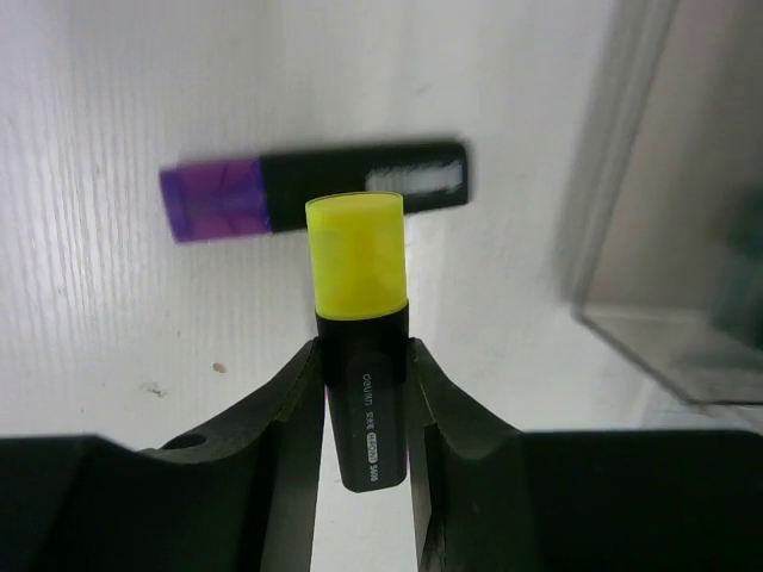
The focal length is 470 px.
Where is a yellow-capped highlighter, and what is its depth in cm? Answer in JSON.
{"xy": [357, 268], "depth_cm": 12.4}
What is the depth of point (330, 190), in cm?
15.9
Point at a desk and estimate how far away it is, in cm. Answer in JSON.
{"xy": [95, 143], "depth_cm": 15.5}
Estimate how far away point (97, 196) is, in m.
0.161
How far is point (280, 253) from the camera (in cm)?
17.9
